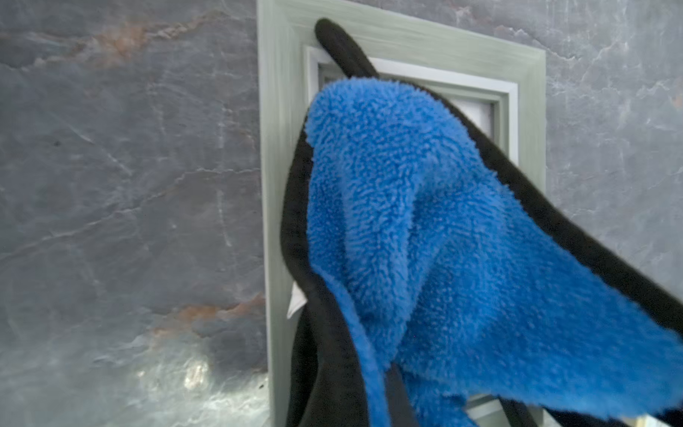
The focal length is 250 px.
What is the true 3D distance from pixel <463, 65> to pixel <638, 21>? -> 17.7 centimeters
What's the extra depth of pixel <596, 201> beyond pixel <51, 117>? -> 8.6 centimeters
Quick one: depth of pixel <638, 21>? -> 18.2 centimeters
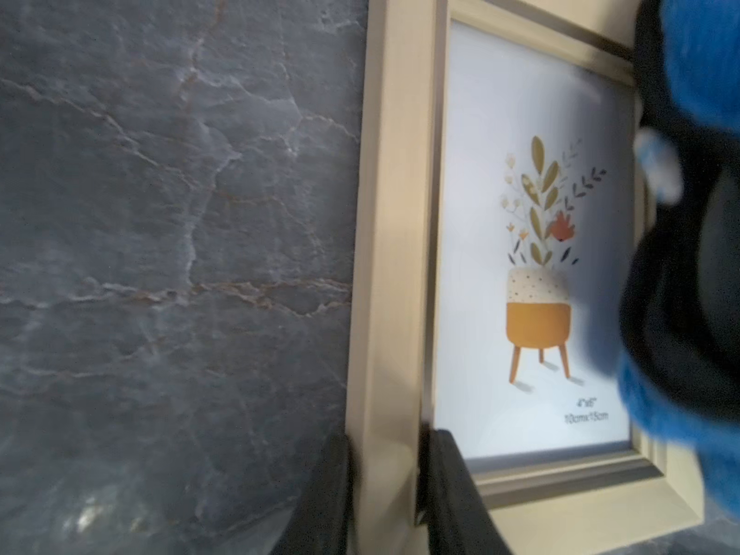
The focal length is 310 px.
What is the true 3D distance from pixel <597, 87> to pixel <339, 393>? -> 15.7 centimeters
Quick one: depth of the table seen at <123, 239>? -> 8.7 centimeters
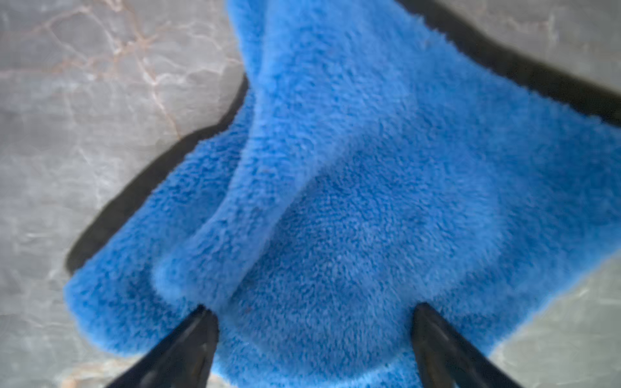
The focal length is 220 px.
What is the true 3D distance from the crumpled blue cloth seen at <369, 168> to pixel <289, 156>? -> 3.2 centimeters
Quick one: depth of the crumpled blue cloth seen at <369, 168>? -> 8.5 centimeters
